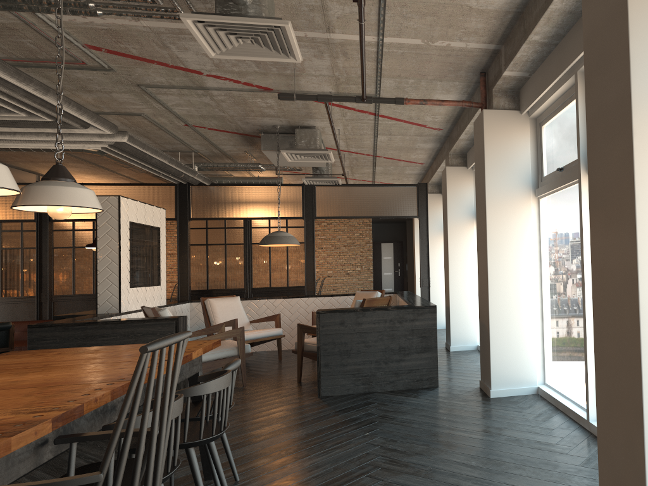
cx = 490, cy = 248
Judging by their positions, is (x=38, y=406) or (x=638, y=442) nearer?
(x=38, y=406)

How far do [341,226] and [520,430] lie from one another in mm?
10991

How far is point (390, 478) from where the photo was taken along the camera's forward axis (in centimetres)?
303

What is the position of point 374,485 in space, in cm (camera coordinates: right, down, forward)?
(-64, 133, 294)

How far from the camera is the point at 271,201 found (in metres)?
8.98

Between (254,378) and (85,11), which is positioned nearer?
(85,11)

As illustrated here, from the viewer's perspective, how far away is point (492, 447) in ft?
11.5

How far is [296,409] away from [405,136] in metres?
4.22

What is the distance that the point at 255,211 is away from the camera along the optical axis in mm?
8919

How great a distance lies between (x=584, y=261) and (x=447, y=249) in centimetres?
406

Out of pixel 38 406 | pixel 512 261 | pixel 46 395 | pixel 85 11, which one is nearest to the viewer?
pixel 38 406

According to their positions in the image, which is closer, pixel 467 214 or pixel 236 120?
pixel 236 120

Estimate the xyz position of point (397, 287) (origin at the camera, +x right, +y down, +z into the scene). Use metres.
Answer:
(-2.95, 1.24, 16.57)

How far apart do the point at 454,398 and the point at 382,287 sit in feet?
39.5

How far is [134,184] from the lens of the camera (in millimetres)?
8494

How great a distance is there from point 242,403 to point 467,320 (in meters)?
3.39

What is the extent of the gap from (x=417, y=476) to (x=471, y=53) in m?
3.47

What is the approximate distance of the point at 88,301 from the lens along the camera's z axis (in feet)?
30.3

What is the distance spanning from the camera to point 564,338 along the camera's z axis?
4.48 metres

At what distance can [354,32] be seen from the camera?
4195 mm

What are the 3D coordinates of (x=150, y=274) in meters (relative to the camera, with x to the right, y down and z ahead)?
(-4.24, 0.33, 6.57)

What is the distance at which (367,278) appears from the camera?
13.9m

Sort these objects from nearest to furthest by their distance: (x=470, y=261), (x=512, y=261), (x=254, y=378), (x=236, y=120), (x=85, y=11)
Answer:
(x=85, y=11), (x=512, y=261), (x=254, y=378), (x=236, y=120), (x=470, y=261)
